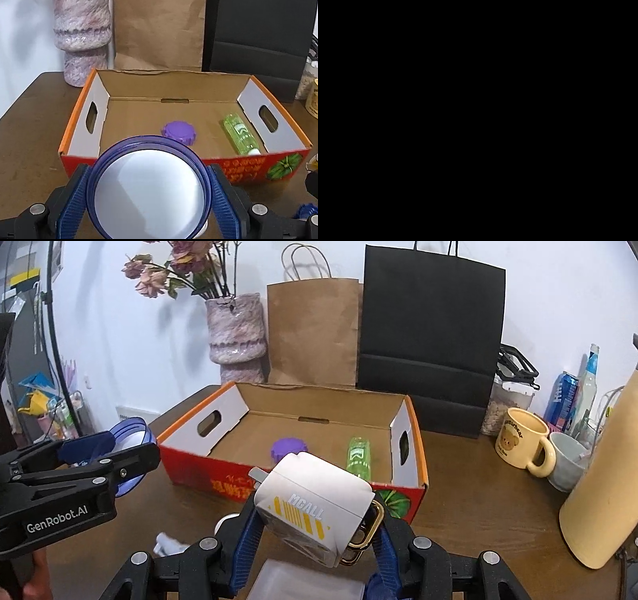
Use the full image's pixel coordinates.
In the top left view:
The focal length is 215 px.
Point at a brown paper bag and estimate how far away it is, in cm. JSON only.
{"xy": [158, 18], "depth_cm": 42.9}
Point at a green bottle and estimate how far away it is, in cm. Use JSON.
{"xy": [240, 133], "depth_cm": 31.6}
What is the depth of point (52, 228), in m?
0.066
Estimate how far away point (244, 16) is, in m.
0.374
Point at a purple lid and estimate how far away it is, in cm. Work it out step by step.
Position in the image: (179, 132)
Edges: (165, 124), (196, 138)
Span in the image = √((196 − 165)² + (138 − 124)²) = 34 px
Real span ≈ 5.4 cm
Depth = focal length × real span / span in the image = 215 × 5.4 / 34 = 34.1 cm
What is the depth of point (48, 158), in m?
0.294
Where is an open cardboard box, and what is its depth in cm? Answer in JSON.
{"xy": [80, 127], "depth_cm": 27.3}
